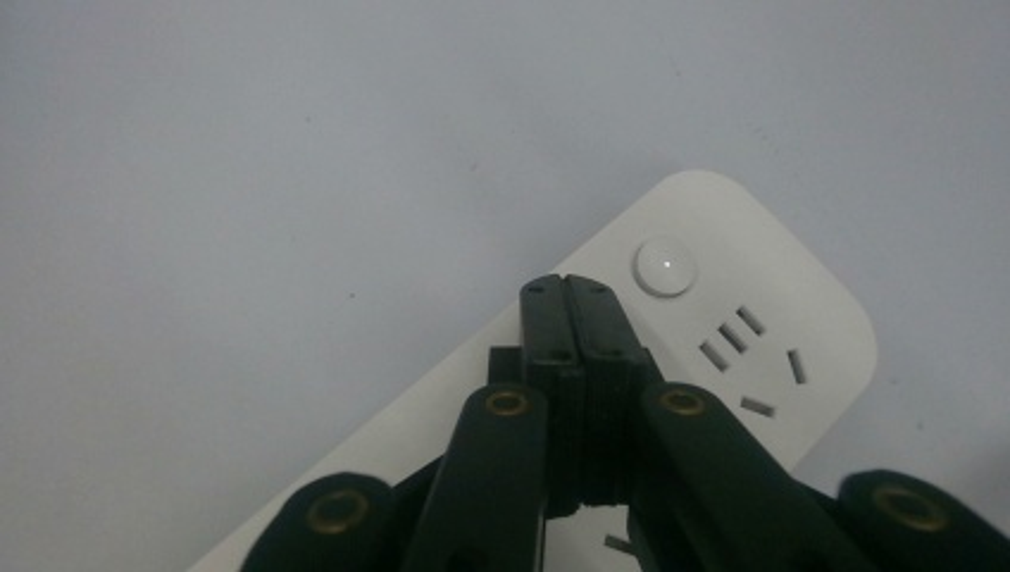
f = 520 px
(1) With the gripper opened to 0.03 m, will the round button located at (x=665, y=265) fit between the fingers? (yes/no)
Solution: Yes.
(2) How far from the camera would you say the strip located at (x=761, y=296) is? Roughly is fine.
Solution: 0.13 m.
